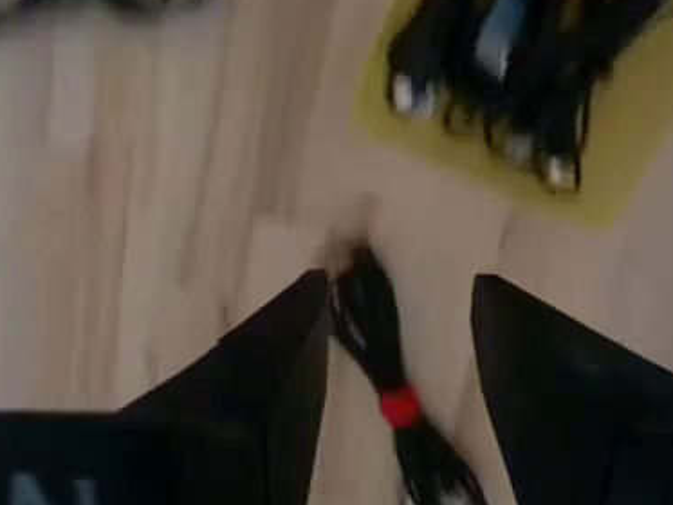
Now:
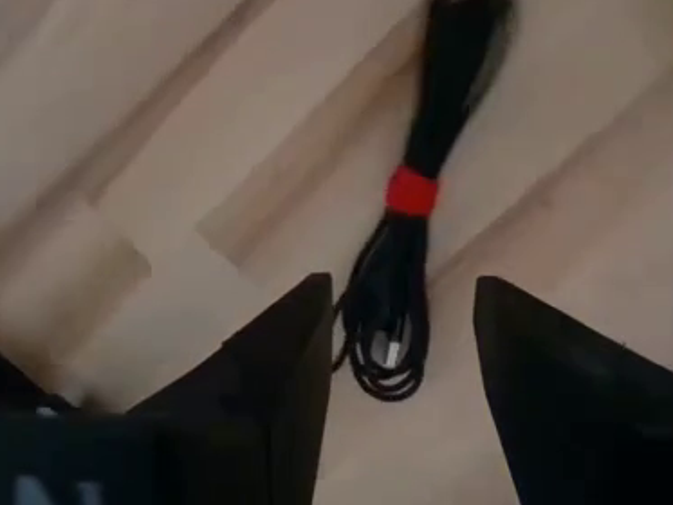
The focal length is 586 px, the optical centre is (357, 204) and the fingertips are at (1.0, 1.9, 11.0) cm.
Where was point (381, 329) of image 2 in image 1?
[442, 498]
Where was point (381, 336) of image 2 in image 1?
[445, 502]
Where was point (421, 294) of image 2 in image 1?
[455, 455]
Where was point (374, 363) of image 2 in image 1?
out of view
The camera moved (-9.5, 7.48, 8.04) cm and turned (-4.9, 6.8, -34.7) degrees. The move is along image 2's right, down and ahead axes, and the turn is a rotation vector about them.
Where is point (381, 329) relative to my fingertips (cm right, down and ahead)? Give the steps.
Same point in image 1: (442, 498)
Lens distortion: small
With the camera's turn undone = (442, 498) rotated by (4.9, -6.8, 34.7) degrees = (212, 418)
Shift in x = 212 - 381 = -169 px
Pixels from centre = 212 - 357 = -145 px
Depth = (focal length * move right - pixels from centre * move ahead) / shift = (586 * (-9.5) - (-145) * 8.04) / (-169) = (-5567 - (-1165.8)) / (-169) = -4401.2 / (-169) = 26.0 cm
Right of the camera = (x - centre x) * depth / focal length = (381 - 357) * 26.0 / 586 = 1.1 cm
Down from the camera = (y - centre y) * depth / focal length = (329 - 204) * 26.0 / 586 = 5.5 cm
From the fingertips = (right, down, depth) - fingertips = (1.1, 5.5, 26.0) - (1.0, 1.9, 11.0) = (0.1, 3.6, 15.0) cm
Between the fingers? no
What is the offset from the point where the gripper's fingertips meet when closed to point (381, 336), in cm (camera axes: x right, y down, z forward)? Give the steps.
Same point in image 1: (445, 502)
Lens distortion: small
With the camera's turn undone = (445, 502) rotated by (4.9, -6.8, 34.7) degrees = (213, 423)
Shift in x = 213 - 381 = -168 px
Pixels from centre = 213 - 357 = -144 px
Depth = (focal length * move right - pixels from centre * move ahead) / shift = (586 * (-9.5) - (-144) * 8.04) / (-168) = (-5567 - (-1157.76)) / (-168) = -4409.24 / (-168) = 26.2 cm
Right of the camera = (x - centre x) * depth / focal length = (381 - 357) * 26.2 / 586 = 1.1 cm
Down from the camera = (y - centre y) * depth / focal length = (336 - 204) * 26.2 / 586 = 5.9 cm
From the fingertips = (right, down, depth) - fingertips = (1.1, 5.9, 26.2) - (1.0, 1.9, 11.0) = (0.1, 4.0, 15.2) cm
Between the fingers? no
